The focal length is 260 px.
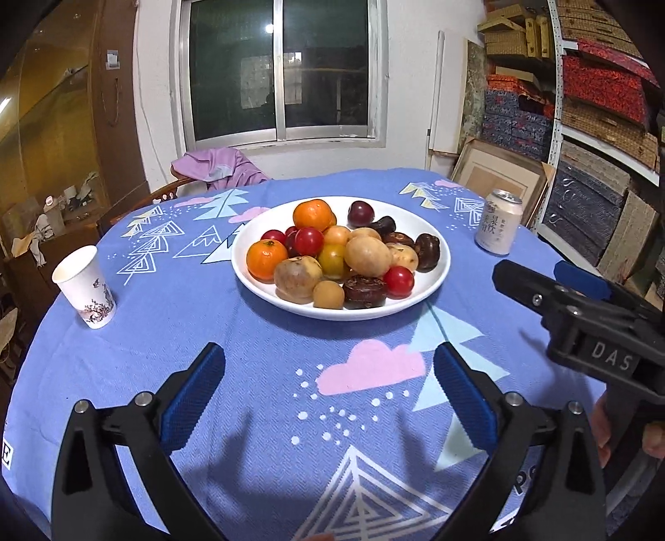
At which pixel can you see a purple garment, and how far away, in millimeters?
(218,165), 953 millimeters

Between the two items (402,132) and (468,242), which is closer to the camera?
(468,242)

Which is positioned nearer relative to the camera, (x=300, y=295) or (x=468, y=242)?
(x=300, y=295)

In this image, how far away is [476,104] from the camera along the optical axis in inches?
45.56

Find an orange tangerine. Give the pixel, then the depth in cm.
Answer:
(266, 258), 25.5 cm

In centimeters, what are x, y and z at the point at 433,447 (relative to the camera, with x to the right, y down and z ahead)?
(7.4, 12.3, 13.9)

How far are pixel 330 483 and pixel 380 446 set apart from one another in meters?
0.043

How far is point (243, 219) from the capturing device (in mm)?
419

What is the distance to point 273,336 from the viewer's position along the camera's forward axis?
0.226 m

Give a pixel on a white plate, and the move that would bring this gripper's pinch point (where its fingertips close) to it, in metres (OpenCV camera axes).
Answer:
(440, 266), offset (0.124, -0.043, 0.134)

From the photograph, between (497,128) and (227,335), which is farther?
(497,128)

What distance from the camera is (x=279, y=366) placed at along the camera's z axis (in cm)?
20.1

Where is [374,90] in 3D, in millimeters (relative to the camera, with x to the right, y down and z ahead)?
(269, -1075, 1201)

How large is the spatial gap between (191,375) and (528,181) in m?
1.373

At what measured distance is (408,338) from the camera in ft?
0.724

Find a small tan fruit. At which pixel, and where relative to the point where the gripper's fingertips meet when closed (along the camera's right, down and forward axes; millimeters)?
[328, 295], offset (0, -17, 90)

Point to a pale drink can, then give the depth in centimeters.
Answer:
[498, 227], 31.0 centimeters

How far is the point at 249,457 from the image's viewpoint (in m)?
0.137

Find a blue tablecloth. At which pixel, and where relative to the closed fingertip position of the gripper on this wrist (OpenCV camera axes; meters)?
(258,341), offset (-0.063, 0.025, 0.089)

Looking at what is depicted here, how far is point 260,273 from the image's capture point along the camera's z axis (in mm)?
256

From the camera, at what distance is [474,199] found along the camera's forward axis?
0.490m

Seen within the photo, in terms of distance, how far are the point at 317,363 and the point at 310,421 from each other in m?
0.052

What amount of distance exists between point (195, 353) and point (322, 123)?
145.6cm
